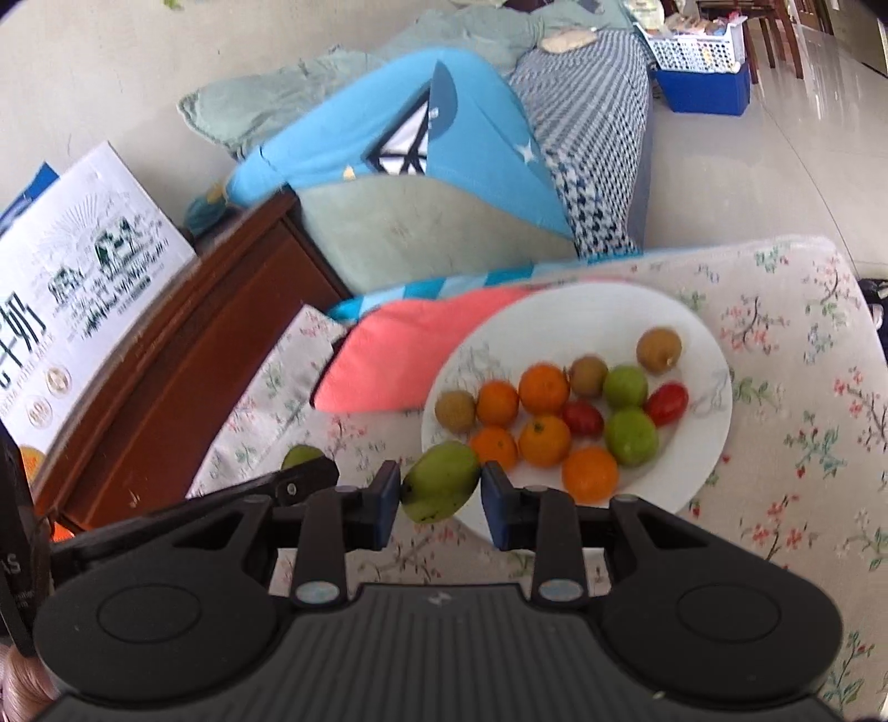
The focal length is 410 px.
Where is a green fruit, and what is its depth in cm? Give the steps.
Location: (442, 480)
Opposite edges: (409, 516), (471, 449)
Apparent span = sqrt((471 - 409)^2 + (516 - 449)^2) = 91 px
Real span ≈ 3.0 cm
Depth = focal length * real span / apparent span = 410 * 3.0 / 91 = 13.5 cm
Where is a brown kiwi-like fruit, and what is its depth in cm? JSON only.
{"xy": [658, 349], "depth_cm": 22.4}
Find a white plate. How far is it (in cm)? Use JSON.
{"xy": [559, 324], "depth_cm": 30.1}
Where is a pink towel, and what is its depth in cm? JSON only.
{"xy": [389, 359], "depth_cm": 35.7}
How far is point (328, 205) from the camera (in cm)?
46.2
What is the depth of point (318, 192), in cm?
45.2
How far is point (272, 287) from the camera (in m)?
0.472
